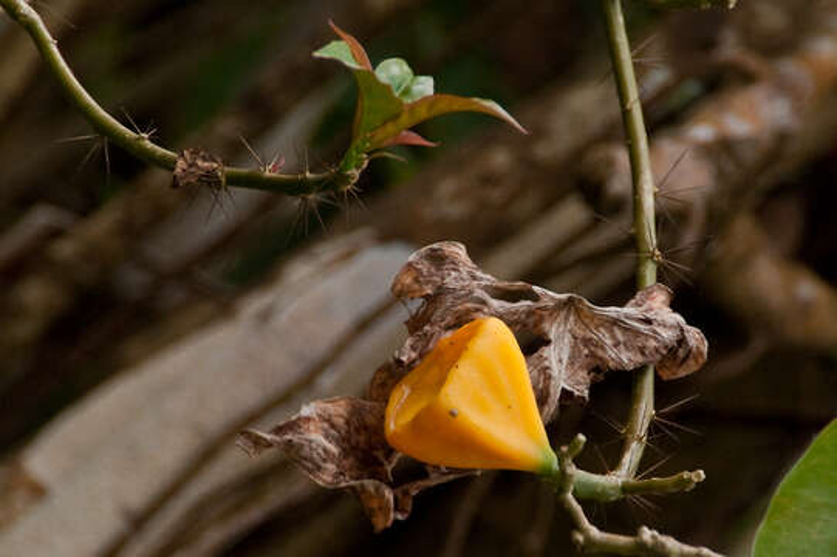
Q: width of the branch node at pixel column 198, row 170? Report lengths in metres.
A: I'd say 0.009 metres.
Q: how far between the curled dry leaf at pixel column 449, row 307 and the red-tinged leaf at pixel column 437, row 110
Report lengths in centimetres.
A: They're about 5.5 centimetres apart.
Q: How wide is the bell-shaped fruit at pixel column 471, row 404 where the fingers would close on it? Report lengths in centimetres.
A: Maybe 4.0 centimetres.
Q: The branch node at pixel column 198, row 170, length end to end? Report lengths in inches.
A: Roughly 0.5 inches.
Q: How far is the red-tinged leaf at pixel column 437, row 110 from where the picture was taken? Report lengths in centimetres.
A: It's about 43.4 centimetres away.
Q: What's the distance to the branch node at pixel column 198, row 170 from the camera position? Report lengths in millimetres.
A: Depth: 424 millimetres.
